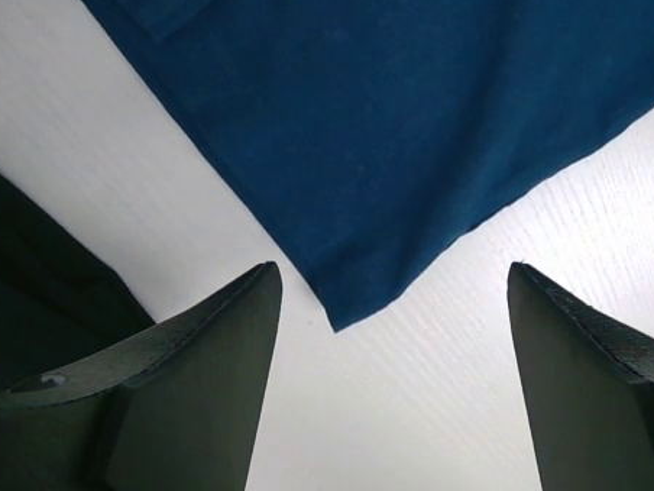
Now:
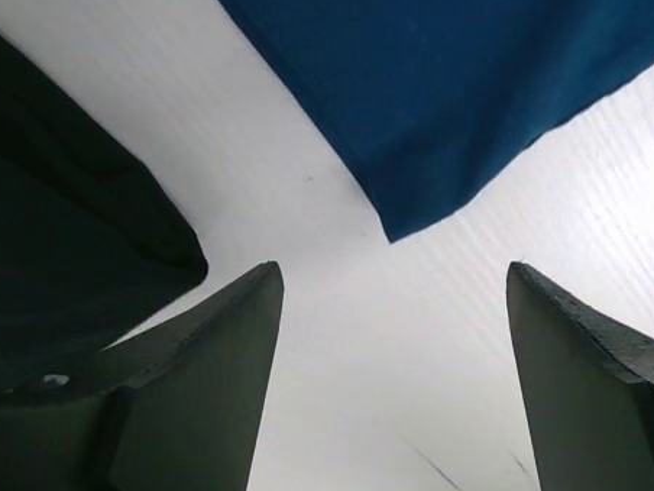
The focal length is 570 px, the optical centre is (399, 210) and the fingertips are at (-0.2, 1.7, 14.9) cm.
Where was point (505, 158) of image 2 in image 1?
[429, 258]
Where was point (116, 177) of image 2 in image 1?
[90, 285]
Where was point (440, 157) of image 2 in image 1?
[376, 259]
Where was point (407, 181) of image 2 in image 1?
[349, 279]
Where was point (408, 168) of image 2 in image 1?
[350, 269]
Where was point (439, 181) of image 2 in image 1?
[375, 278]
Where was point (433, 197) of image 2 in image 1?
[371, 292]
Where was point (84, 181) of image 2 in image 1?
[64, 292]
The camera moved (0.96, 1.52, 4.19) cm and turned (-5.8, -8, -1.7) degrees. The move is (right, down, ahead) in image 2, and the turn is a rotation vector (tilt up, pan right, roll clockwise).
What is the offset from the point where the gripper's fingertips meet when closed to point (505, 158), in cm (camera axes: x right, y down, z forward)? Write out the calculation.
Match in image 1: (429, 258)
Lens distortion: small
Without the rotation = (429, 258) rotated by (5.8, 8, 1.7) degrees = (509, 203)
Disparity in y = 203 - 158 = 45 px
Pixels from centre = 203 - 210 = -7 px
Depth = (focal length * move down - pixels from centre * move ahead) / disparity = (570 * 1.52 - (-7) * 4.19) / 45 = (866.4 - (-29.33)) / 45 = 895.73 / 45 = 19.9 cm
Right of the camera = (x - centre x) * depth / focal length = (505 - 399) * 19.9 / 570 = 3.7 cm
Down from the camera = (y - centre y) * depth / focal length = (158 - 210) * 19.9 / 570 = -1.8 cm
Offset = (right, down, depth) - fingertips = (3.7, -1.8, 19.9) - (-0.2, 1.7, 14.9) = (3.9, -3.5, 5.0) cm
If I closed now, would that point be between the fingertips? no
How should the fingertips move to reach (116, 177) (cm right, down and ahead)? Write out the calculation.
Match in image 1: (90, 285)
Lens distortion: small
Without the rotation = (90, 285) rotated by (5.8, 8, 1.7) degrees = (187, 217)
Disparity in x = 187 - 116 = 71 px
Pixels from centre = 187 - 399 = -212 px
Depth = (focal length * move right - pixels from centre * move ahead) / disparity = (570 * 0.96 - (-212) * 4.19) / 71 = (547.2 - (-888.28)) / 71 = 1435.48 / 71 = 20.2 cm
Right of the camera = (x - centre x) * depth / focal length = (116 - 399) * 20.2 / 570 = -10.0 cm
Down from the camera = (y - centre y) * depth / focal length = (177 - 210) * 20.2 / 570 = -1.2 cm
Offset = (right, down, depth) - fingertips = (-10.0, -1.2, 20.2) - (-0.2, 1.7, 14.9) = (-9.8, -2.9, 5.3) cm
If I closed now, would that point be between the fingertips? no
